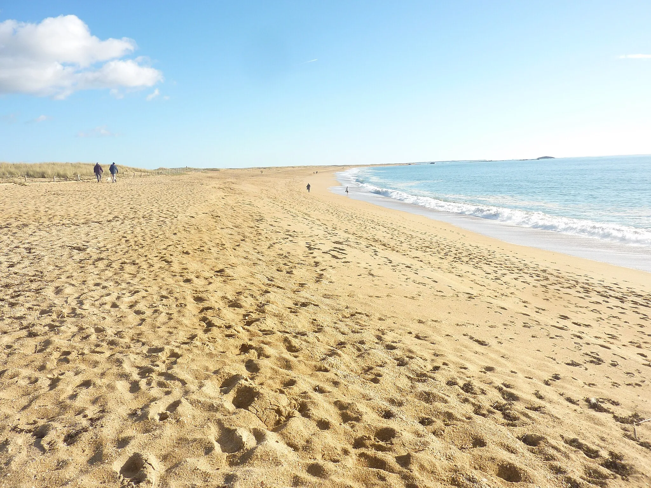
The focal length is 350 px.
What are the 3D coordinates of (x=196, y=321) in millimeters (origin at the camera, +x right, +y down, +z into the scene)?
(-1811, 1086, 4961)

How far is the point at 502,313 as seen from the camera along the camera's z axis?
6.56 m

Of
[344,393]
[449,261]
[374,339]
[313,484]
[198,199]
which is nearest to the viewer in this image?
[313,484]

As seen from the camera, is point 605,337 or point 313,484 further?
point 605,337

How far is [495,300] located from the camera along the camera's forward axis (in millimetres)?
7238

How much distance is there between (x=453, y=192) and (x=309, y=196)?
2018cm

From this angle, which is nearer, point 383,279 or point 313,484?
point 313,484

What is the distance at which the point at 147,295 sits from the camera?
5.65 m

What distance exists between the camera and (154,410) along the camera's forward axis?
10.0 feet

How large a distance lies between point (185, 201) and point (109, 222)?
5211mm

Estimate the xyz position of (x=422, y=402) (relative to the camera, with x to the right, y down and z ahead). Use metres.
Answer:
(0.99, 1.62, 3.59)

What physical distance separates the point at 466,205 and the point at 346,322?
918 inches

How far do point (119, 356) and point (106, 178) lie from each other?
3145 centimetres

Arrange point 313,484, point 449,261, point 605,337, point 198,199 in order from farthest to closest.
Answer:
point 198,199
point 449,261
point 605,337
point 313,484

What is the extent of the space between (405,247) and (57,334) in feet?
30.8

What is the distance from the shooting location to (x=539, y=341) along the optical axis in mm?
5555

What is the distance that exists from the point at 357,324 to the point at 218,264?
3.64 metres

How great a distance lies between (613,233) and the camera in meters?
15.5

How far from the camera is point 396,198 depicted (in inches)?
1270

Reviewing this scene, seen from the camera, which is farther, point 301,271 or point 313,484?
point 301,271

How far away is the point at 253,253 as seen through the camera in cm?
871

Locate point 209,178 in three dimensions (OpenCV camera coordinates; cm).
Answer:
(-1359, -774, 4131)

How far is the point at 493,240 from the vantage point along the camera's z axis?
1457cm
